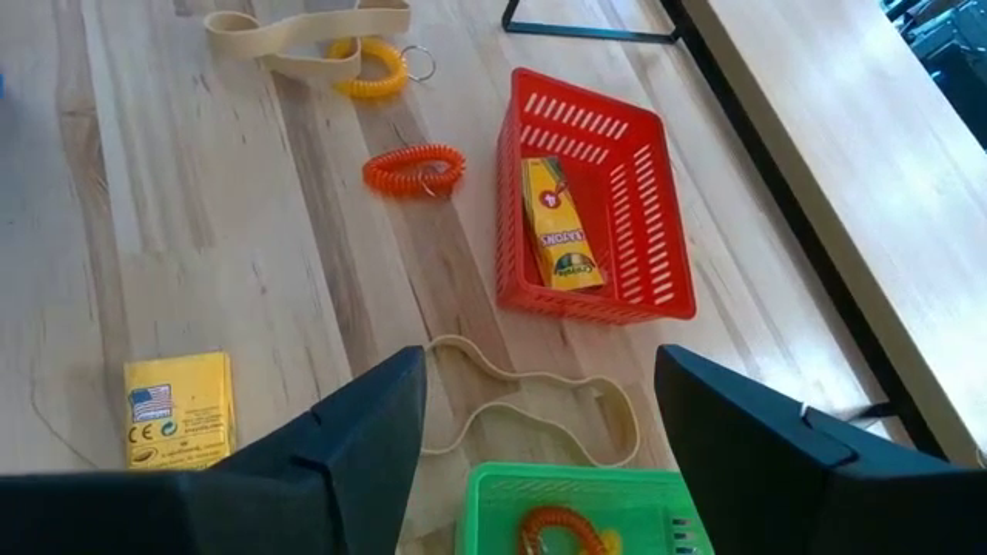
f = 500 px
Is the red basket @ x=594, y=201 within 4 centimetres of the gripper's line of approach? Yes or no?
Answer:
no
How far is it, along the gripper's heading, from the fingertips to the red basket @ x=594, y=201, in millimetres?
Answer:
271 millimetres
